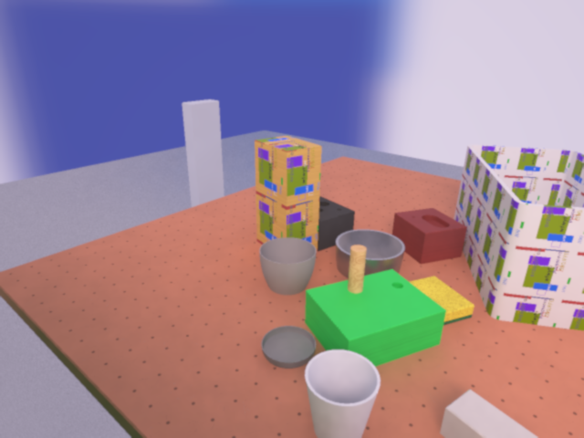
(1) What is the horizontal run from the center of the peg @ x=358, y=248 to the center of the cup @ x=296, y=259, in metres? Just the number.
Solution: 0.149
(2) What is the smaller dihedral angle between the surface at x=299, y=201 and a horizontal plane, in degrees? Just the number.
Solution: 90
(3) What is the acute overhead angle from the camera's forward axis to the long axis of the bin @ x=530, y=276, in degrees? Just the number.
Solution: 11
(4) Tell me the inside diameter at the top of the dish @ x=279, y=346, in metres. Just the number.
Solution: 0.075
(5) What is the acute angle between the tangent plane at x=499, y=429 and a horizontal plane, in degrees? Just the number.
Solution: 0
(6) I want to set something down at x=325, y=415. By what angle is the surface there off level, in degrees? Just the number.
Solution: 81
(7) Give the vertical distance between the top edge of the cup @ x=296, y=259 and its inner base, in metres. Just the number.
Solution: 0.066
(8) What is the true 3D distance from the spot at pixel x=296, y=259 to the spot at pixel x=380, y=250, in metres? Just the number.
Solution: 0.191
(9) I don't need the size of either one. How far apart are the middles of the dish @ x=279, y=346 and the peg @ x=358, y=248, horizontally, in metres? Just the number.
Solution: 0.120
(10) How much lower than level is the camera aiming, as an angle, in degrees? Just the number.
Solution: 23
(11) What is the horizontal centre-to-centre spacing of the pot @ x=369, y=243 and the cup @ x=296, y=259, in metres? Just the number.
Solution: 0.170
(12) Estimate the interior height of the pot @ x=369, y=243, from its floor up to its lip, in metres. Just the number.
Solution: 0.050
